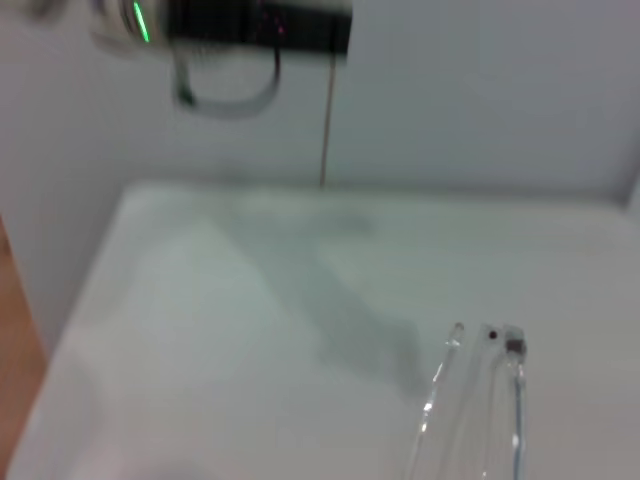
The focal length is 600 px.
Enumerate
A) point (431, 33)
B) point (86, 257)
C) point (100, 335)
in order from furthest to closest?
point (86, 257) > point (431, 33) > point (100, 335)

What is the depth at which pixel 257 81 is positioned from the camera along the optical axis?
2.154ft

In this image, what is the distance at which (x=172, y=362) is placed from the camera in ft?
1.59

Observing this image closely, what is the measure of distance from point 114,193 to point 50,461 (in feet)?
1.28

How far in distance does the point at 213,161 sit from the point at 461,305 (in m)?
0.33

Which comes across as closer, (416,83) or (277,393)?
(277,393)

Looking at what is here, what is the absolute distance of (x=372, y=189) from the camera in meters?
0.76

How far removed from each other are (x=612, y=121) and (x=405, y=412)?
0.46 meters

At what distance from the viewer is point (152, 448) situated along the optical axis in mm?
416

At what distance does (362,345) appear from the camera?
52.1 centimetres

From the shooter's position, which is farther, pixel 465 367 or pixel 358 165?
pixel 358 165

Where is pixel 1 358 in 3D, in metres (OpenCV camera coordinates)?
(-0.665, 0.240, 1.250)

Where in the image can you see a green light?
[141, 22]

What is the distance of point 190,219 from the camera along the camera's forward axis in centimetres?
66.2

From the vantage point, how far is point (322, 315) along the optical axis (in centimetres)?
55.0

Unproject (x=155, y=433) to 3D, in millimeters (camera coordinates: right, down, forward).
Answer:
(-120, 134, 427)

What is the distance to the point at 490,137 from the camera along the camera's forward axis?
720mm

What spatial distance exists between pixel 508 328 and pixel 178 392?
0.974ft
